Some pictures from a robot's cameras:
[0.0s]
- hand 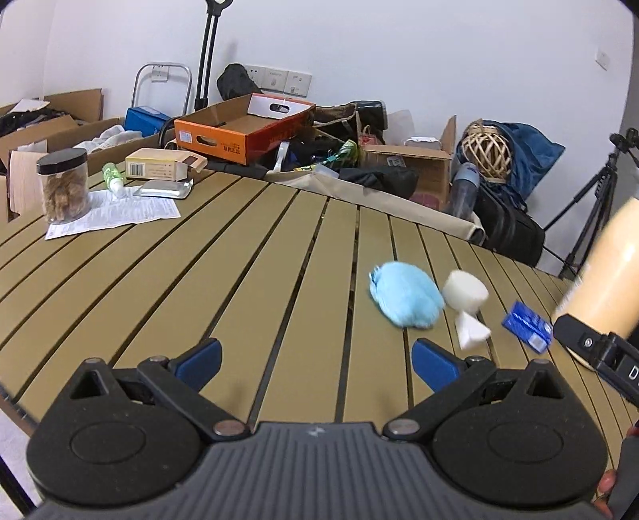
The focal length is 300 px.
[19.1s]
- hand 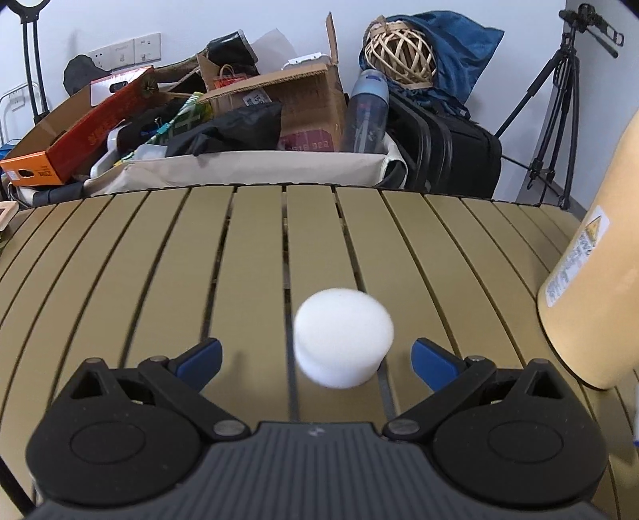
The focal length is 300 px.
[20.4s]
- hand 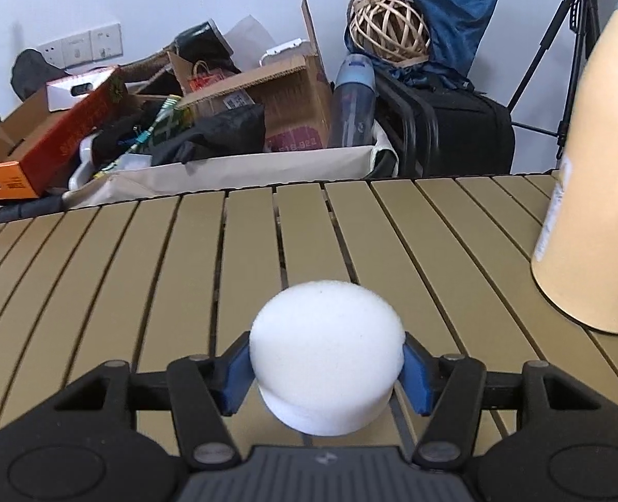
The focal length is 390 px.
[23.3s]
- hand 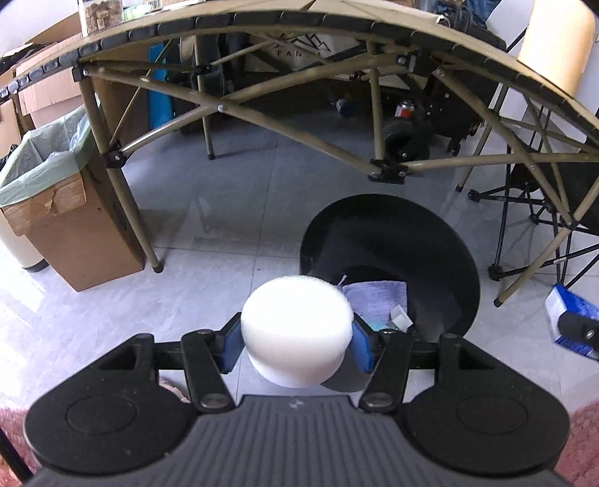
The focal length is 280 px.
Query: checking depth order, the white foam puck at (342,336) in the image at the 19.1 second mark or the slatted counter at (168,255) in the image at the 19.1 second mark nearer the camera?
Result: the white foam puck
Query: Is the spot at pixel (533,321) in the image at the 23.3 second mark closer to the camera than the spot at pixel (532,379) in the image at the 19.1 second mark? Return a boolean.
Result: false
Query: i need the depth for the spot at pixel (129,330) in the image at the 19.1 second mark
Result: about 7.5 inches
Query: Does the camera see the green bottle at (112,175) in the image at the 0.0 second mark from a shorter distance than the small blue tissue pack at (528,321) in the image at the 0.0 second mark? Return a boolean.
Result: false
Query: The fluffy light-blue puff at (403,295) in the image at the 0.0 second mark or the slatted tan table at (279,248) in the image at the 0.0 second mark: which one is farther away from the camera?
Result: the slatted tan table
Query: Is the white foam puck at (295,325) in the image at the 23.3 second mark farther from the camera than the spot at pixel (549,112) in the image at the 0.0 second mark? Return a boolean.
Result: false
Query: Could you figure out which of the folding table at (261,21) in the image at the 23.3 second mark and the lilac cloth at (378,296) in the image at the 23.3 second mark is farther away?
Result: the lilac cloth
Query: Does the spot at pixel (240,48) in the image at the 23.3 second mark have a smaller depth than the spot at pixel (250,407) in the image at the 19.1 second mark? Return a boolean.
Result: false
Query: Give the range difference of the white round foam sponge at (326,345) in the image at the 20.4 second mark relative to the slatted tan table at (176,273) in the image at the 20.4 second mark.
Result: about -8.8 inches
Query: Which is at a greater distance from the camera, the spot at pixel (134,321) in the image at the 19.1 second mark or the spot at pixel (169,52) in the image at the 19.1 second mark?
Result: the spot at pixel (169,52) in the image at the 19.1 second mark
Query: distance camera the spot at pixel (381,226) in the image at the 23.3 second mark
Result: about 15.9 inches
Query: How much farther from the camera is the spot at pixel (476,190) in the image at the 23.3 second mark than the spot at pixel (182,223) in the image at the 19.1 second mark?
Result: 21.6 inches
